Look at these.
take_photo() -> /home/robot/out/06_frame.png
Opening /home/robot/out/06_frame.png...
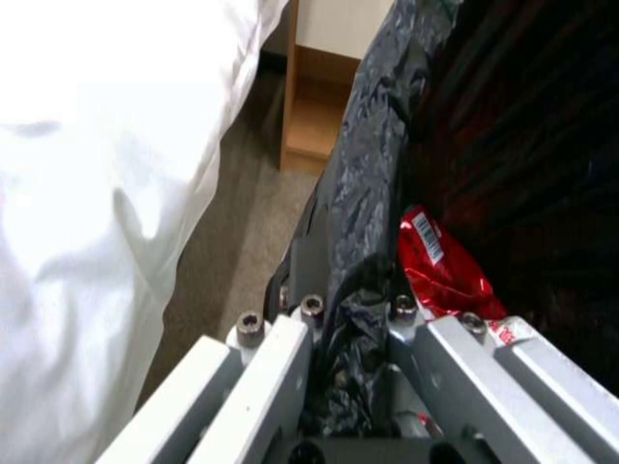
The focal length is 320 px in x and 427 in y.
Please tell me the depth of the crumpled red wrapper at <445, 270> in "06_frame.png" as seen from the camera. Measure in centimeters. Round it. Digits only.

23

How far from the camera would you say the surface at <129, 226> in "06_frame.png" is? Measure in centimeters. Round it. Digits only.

18

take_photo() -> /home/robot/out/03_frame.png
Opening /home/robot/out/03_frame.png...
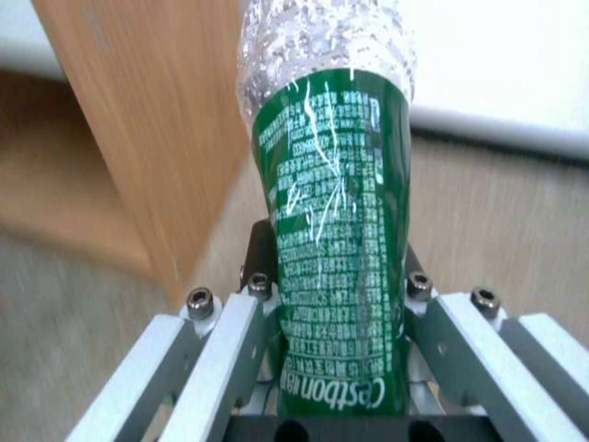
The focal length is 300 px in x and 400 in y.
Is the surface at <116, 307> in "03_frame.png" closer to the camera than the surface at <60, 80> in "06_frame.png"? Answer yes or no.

no

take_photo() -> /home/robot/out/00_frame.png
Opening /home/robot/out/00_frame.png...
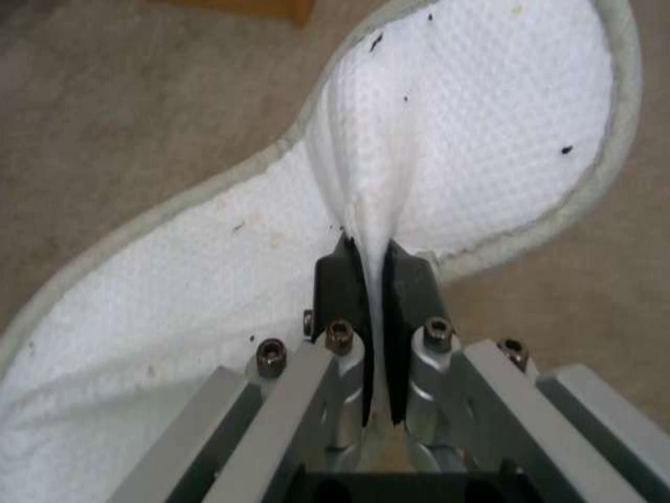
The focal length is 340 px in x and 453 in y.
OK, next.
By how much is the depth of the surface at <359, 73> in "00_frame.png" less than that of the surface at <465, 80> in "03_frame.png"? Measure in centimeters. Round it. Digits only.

37

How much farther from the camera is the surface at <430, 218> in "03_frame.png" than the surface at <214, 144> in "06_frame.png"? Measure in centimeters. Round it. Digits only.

23

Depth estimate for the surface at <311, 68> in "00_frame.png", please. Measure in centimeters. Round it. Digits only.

46

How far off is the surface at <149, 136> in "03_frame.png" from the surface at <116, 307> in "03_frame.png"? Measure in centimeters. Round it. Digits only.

22

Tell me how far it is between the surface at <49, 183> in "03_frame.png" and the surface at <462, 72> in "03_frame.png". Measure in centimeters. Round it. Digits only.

68

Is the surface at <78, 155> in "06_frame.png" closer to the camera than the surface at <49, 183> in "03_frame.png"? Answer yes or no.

yes

